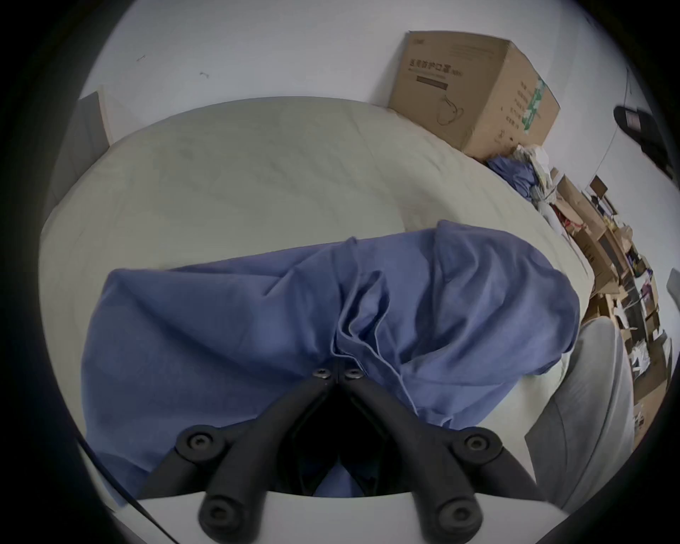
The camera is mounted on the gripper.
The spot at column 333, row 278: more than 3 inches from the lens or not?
Yep.
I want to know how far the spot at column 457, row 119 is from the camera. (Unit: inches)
19.3 inches.
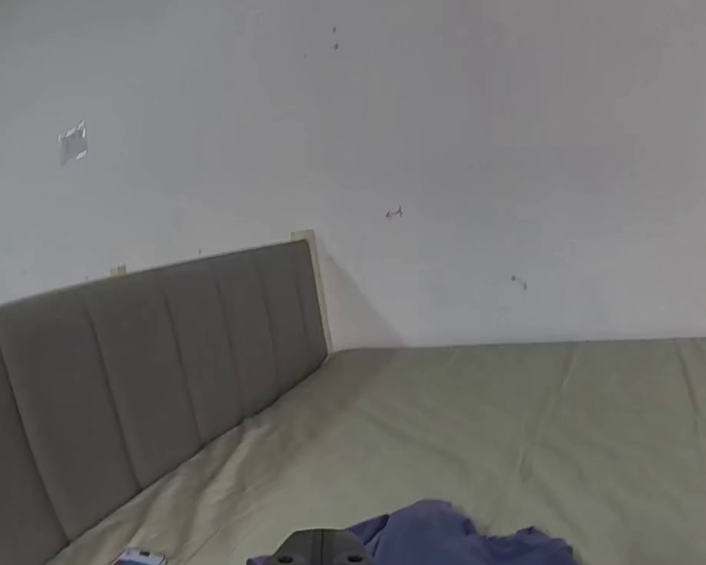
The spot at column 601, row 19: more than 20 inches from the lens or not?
Yep.
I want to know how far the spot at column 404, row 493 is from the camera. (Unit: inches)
21.3 inches.
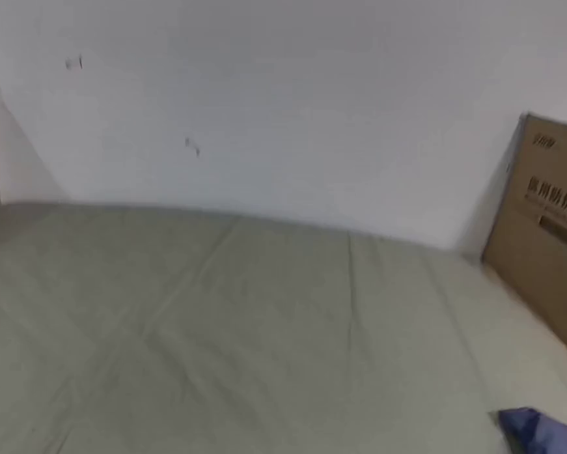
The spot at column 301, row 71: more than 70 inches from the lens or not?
Nope.
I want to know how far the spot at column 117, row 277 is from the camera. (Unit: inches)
22.0 inches.
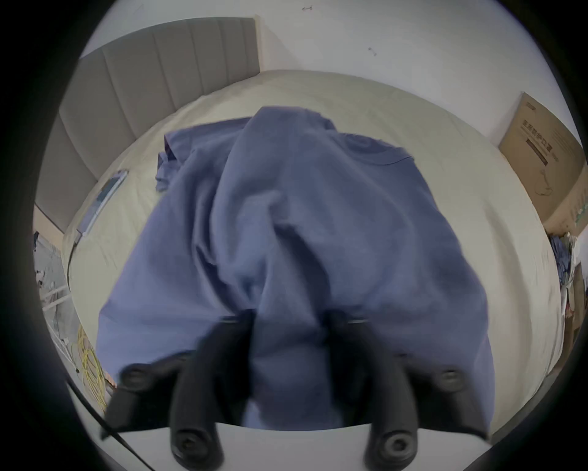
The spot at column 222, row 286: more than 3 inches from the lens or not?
Yep.
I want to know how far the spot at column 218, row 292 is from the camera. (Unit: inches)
5.4 inches.
